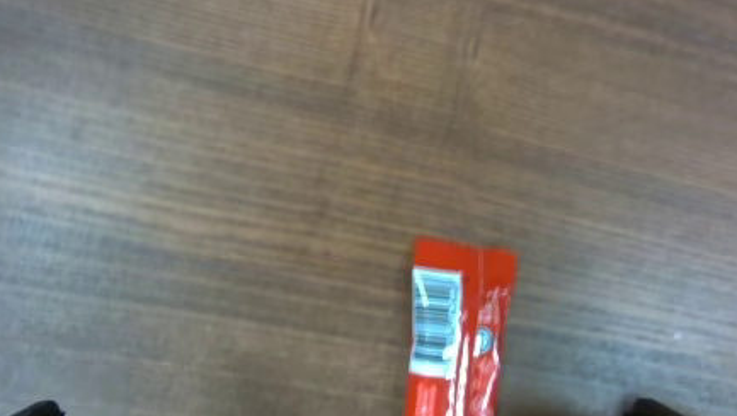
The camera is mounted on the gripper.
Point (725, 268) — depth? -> 20.2 centimeters
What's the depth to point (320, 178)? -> 17.4 centimeters
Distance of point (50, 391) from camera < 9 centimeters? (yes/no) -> No
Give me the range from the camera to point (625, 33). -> 19.8 centimeters
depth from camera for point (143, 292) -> 16.2 centimeters
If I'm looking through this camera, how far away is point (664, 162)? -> 19.9 centimeters
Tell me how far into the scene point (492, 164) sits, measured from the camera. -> 18.6 centimeters
